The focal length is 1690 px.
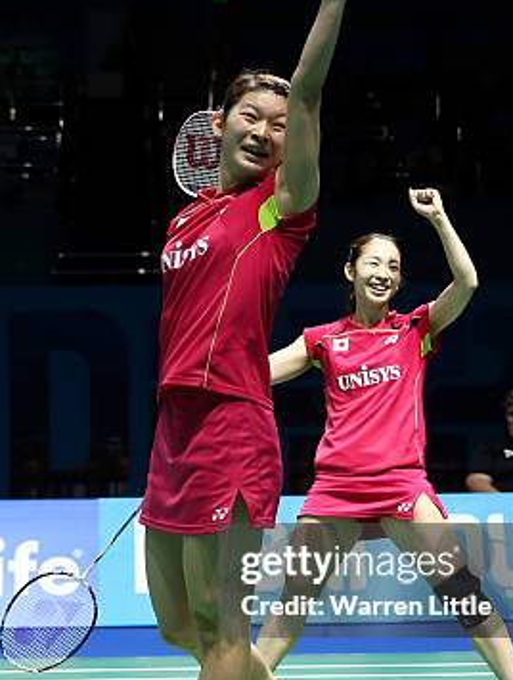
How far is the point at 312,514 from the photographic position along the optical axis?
5.92 metres

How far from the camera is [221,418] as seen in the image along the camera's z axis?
386 centimetres

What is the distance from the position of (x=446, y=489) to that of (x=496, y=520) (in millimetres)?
4862

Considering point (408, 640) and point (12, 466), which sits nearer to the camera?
point (408, 640)

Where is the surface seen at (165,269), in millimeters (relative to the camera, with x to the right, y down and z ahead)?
(-212, -165, 3963)

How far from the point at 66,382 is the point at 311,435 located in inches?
79.5

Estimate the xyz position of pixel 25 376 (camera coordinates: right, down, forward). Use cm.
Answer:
(-219, 35, 1611)

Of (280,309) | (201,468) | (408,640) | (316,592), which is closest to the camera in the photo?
(201,468)

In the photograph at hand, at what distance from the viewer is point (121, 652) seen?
8.68 metres

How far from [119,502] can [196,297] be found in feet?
16.6

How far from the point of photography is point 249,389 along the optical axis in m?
3.90

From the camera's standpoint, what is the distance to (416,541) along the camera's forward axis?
582cm

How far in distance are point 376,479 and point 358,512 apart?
0.42 ft

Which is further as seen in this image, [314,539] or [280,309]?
[280,309]

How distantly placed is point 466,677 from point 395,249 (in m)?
2.50

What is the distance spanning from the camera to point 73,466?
13.2 m

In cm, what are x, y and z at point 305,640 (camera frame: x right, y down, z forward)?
(25, 156, 878)

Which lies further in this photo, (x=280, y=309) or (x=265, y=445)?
(x=280, y=309)

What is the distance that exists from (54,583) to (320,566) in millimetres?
2345

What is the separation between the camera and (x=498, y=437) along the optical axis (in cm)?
1373

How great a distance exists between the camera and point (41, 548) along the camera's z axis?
28.7 ft

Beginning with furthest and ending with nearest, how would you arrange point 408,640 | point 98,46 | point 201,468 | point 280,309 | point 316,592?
1. point 98,46
2. point 280,309
3. point 408,640
4. point 316,592
5. point 201,468

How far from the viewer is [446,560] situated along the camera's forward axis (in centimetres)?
582
